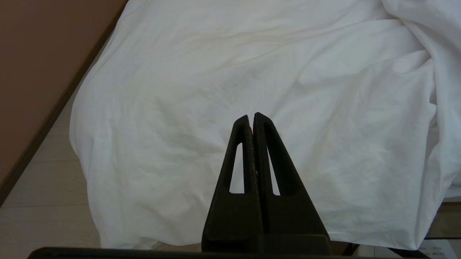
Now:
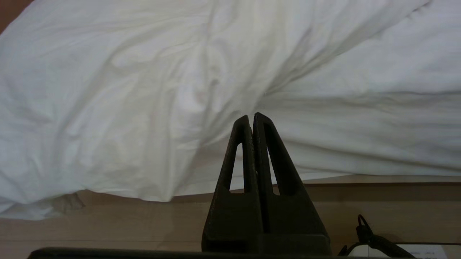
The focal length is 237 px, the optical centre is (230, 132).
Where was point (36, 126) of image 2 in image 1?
[199, 156]
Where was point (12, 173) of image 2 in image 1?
[168, 212]
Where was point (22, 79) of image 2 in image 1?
[185, 102]
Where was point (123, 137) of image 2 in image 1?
[343, 171]
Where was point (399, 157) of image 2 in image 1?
out of view
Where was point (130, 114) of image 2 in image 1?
[353, 143]
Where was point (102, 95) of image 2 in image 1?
[289, 118]
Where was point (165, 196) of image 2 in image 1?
[414, 244]
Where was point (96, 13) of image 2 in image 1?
[230, 20]
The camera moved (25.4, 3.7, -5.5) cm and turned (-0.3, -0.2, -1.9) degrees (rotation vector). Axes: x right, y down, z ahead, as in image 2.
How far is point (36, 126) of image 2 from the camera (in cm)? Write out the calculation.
Match in image 1: (199, 156)
Lens distortion: small
Without the rotation = (199, 156) rotated by (0.3, 0.2, 1.9) degrees = (199, 154)
Shift in x = 199 − 36 = 163 px
Pixels from centre = 199 − 230 = -31 px
Depth = (focal length × move right − pixels from centre × move ahead) ÷ shift = (237 × 25.4 − (-31) × (-5.5)) ÷ 163 = (6019.8 − 170.5) ÷ 163 = 5849.3 ÷ 163 = 35.9 cm
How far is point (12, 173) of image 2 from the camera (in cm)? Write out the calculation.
Match in image 1: (168, 212)
Lens distortion: small
Without the rotation = (168, 212) rotated by (0.3, 0.2, 1.9) degrees = (166, 208)
Shift in x = 166 − 12 = 154 px
Pixels from centre = 166 − 230 = -64 px
Depth = (focal length × move right − pixels from centre × move ahead) ÷ shift = (237 × 25.4 − (-64) × (-5.5)) ÷ 154 = (6019.8 − 352) ÷ 154 = 5667.8 ÷ 154 = 36.8 cm
